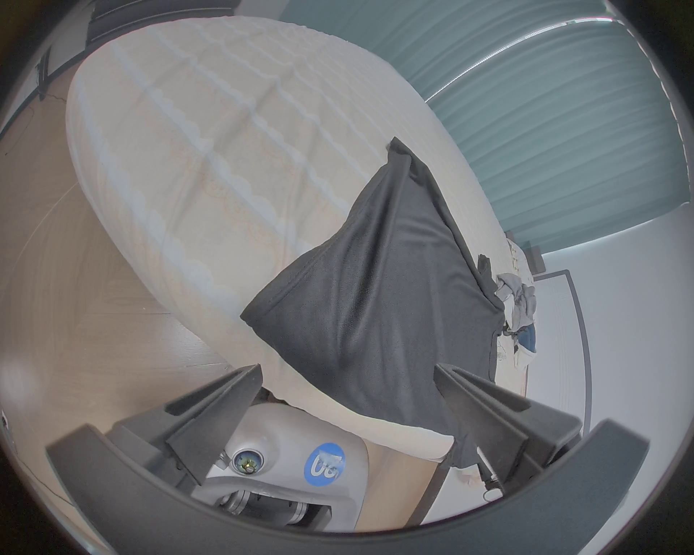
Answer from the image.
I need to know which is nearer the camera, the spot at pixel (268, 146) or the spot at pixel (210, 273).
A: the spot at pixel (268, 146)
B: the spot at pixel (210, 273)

B: the spot at pixel (210, 273)

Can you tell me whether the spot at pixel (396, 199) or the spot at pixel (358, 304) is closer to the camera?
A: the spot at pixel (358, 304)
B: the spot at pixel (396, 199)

A: the spot at pixel (358, 304)

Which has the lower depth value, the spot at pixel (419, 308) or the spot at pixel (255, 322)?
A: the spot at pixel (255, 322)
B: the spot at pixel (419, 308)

A: the spot at pixel (255, 322)

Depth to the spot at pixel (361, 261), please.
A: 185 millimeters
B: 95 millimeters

A: 185 millimeters

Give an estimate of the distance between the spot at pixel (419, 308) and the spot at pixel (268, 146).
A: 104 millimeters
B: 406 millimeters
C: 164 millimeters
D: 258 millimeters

D: 258 millimeters

